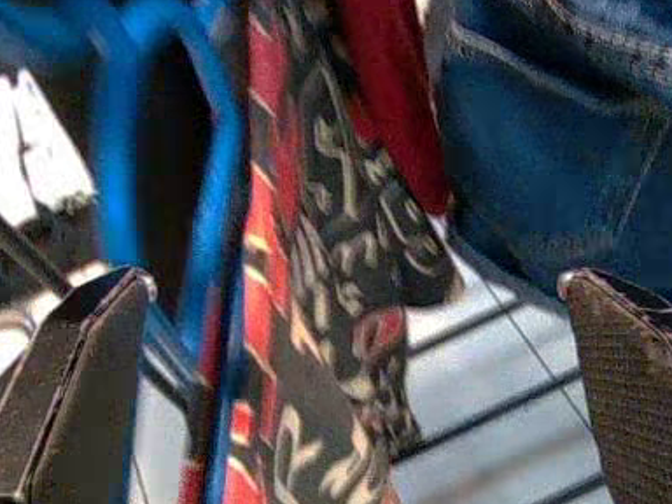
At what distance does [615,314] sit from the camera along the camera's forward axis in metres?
0.096

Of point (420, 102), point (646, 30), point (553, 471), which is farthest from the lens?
point (553, 471)

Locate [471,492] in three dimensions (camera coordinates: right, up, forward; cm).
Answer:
(16.9, -30.0, 92.7)

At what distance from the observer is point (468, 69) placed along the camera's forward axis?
0.324 meters

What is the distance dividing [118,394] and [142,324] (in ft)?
0.044

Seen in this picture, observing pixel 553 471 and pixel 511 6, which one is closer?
pixel 511 6

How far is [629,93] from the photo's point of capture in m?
0.275

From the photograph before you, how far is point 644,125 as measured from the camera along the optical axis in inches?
11.11

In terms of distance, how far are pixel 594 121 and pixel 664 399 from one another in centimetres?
23.9

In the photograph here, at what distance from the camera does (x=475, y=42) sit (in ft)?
1.029

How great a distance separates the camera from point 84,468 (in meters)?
0.082

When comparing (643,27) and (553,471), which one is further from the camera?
(553,471)

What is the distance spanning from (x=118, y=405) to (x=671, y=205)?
26.9 centimetres

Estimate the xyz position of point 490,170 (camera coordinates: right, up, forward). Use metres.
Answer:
(0.076, 0.040, 0.354)

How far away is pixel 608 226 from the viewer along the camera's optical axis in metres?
0.333

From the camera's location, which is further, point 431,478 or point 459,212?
point 431,478

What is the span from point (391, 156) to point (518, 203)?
71mm

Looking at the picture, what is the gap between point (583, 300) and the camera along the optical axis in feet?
0.349

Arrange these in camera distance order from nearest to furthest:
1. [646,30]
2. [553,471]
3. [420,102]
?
[646,30] → [420,102] → [553,471]

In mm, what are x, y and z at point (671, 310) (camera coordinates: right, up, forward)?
(42, -7, 93)

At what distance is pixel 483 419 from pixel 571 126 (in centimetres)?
71.5

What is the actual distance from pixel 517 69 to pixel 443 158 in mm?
84

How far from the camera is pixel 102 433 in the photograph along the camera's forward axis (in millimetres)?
88
